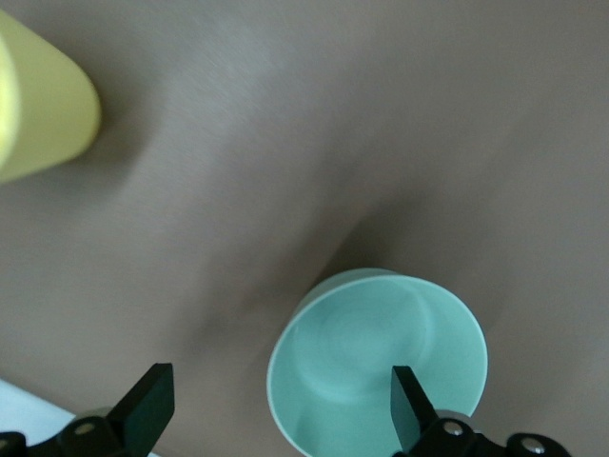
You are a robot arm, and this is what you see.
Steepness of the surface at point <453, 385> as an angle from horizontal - 73°
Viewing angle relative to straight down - 14°
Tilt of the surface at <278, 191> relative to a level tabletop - 0°
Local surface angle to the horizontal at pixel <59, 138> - 83°
